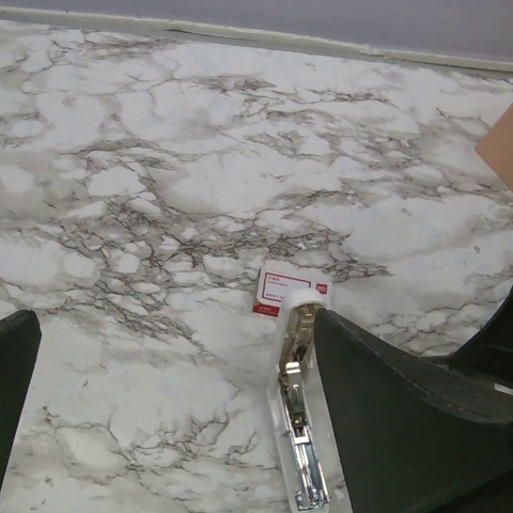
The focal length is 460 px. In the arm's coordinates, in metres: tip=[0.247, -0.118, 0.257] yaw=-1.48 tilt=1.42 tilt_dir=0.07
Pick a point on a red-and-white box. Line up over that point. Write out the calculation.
Red-and-white box: at (277, 280)
Going straight down, the gripper lands at: (159, 450)
Gap right in the picture ≈ 0.101 m
Gap up in the picture ≈ 0.142 m
Picture right, in the arm's axes = (cos(yaw), sin(yaw)) = (cos(-1.48), sin(-1.48)) = (0.091, -0.996)
Picture up, in the arm's axes = (-sin(yaw), cos(yaw)) = (0.996, 0.091)
Move = gap right × picture right + gap up × picture up = 0.101 × (0.091, -0.996) + 0.142 × (0.996, 0.091) = (0.151, -0.088) m
Goal = tip + move = (0.247, -0.118) + (0.151, -0.088) = (0.398, -0.206) m
Length of the move = √(0.151² + (-0.088)²) = 0.175 m
Lined up already (within 0.02 m)? 0.175 ≥ 0.02, so no
